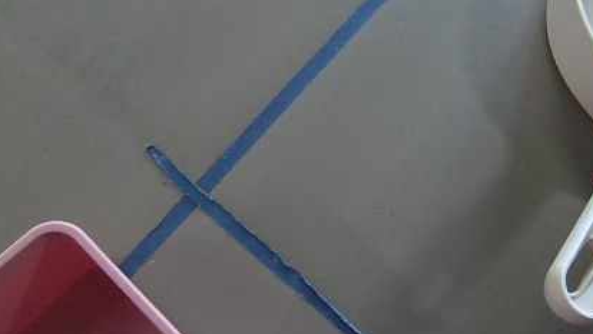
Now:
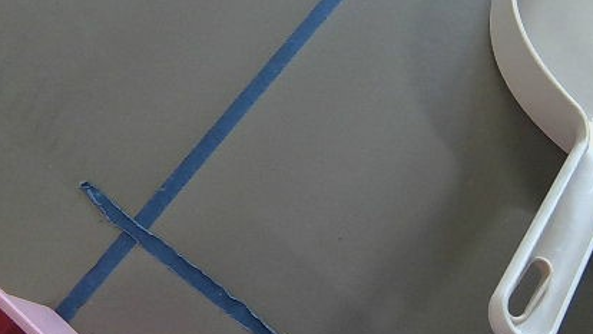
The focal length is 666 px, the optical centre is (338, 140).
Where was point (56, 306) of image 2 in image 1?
[120, 262]
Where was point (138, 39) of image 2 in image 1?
[206, 11]
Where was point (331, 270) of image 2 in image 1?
[383, 243]
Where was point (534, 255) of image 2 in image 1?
[591, 234]
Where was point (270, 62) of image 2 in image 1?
[331, 39]
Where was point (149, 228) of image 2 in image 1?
[210, 193]
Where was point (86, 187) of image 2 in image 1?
[152, 150]
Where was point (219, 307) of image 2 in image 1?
[274, 273]
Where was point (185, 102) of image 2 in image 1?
[249, 74]
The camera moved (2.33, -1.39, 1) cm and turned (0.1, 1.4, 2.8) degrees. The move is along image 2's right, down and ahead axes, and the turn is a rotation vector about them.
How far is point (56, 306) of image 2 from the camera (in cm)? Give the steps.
Match in image 1: (120, 262)
Lens distortion: small
Without the rotation = (120, 262) rotated by (-0.1, -1.4, -2.8) degrees = (108, 275)
Shift in x = 108 − 56 = 52 px
Pixels from centre = 108 − 338 = -230 px
Depth = (focal length × move right − pixels from centre × move ahead) / shift = (666 × 2.33 − (-230) × 1) / 52 = (1551.78 − (-230)) / 52 = 1781.78 / 52 = 34.3 cm
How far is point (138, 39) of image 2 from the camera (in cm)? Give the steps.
Match in image 1: (206, 11)
Lens distortion: small
Without the rotation = (206, 11) rotated by (-0.1, -1.4, -2.8) degrees = (183, 19)
Shift in x = 183 − 138 = 45 px
Pixels from centre = 183 − 338 = -155 px
Depth = (focal length × move right − pixels from centre × move ahead) / shift = (666 × 2.33 − (-155) × 1) / 45 = (1551.78 − (-155)) / 45 = 1706.78 / 45 = 37.9 cm
